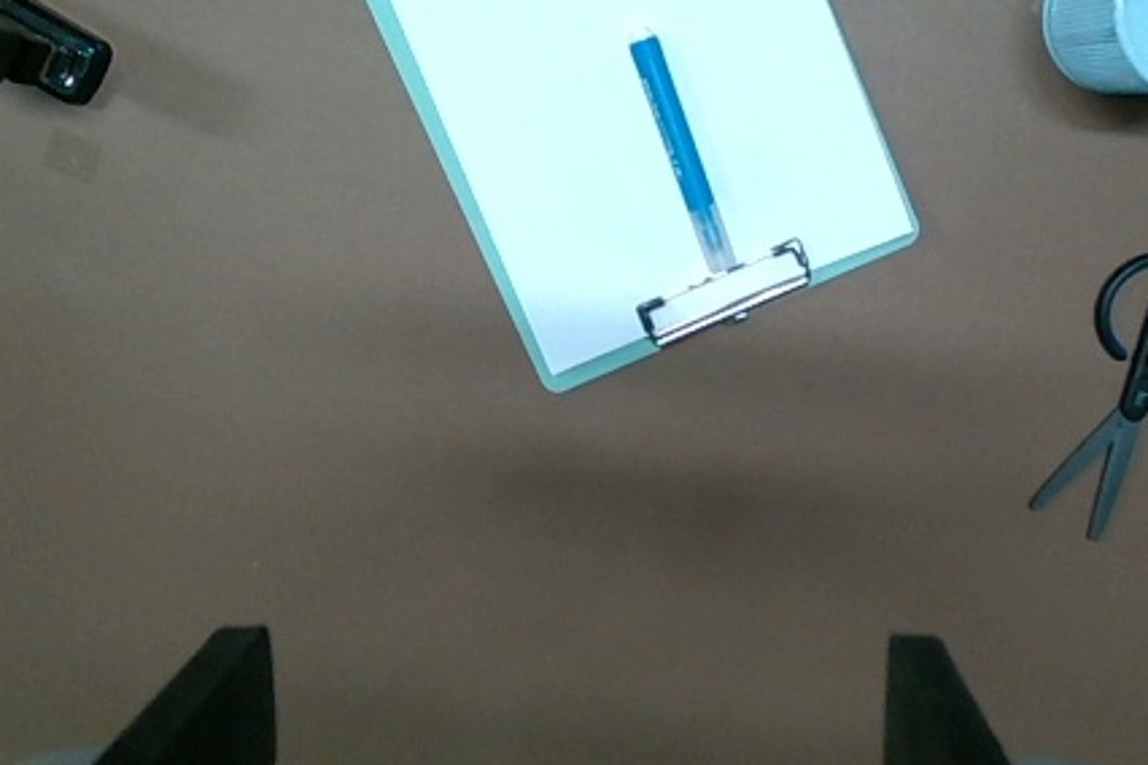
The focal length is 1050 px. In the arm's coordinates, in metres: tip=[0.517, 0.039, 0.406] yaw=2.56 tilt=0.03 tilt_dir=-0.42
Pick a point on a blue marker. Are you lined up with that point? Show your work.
Blue marker: at (648, 55)
Where the gripper would land: (650, 302)
Gap right in the image ≈ 0.002 m
Gap up in the image ≈ 0.130 m
Image right, in the arm's axes = (cos(yaw), sin(yaw)) = (cos(2.56), sin(2.56)) = (-0.836, 0.549)
Image up, in the arm's axes = (-sin(yaw), cos(yaw)) = (-0.549, -0.836)
Move = gap right × image right + gap up × image up = 0.002 × (-0.836, 0.549) + 0.130 × (-0.549, -0.836) = (-0.073, -0.108) m
Goal = tip + move = (0.517, 0.039) + (-0.073, -0.108) = (0.444, -0.069) m
Distance to move = √((-0.073)² + (-0.108)²) = 0.130 m
Lined up (within 0.02 m)? 0.130 ≥ 0.02, so no
